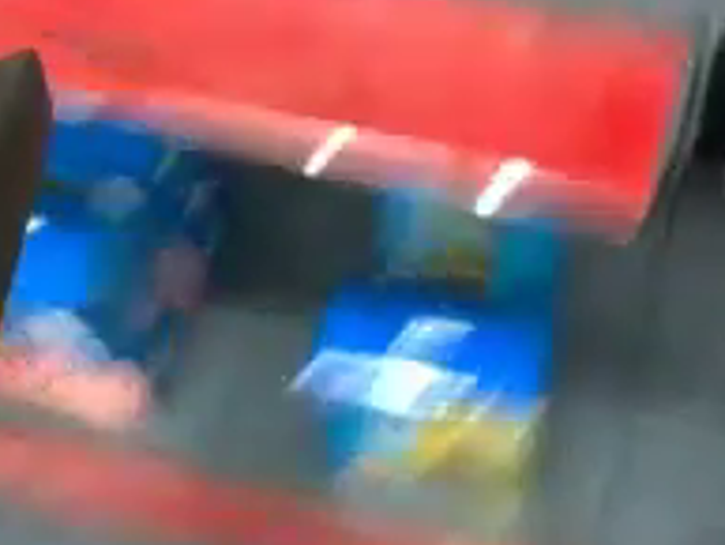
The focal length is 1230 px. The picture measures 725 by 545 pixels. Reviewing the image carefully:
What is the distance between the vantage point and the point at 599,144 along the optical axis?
26.6cm

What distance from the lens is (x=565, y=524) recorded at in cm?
61.2

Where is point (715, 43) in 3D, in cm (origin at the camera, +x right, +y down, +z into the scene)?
(7.6, -4.9, 25.6)

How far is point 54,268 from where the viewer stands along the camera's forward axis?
538mm

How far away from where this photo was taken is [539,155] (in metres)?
0.272

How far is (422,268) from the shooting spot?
61.5cm

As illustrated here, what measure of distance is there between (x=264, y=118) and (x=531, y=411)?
0.832 feet

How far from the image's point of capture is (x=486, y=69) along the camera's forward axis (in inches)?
10.44

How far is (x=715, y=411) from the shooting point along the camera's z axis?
628 mm

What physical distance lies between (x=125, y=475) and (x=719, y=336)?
31.4 cm

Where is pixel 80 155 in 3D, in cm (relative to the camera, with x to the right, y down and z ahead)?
(-12.8, -5.4, 57.5)

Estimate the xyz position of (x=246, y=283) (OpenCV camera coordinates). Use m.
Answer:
(-0.061, 0.005, 0.672)

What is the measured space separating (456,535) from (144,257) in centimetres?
20.2

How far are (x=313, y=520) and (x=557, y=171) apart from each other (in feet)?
1.287

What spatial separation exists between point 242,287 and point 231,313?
0.052ft

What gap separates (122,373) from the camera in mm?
589

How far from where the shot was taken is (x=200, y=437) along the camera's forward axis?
2.087 feet
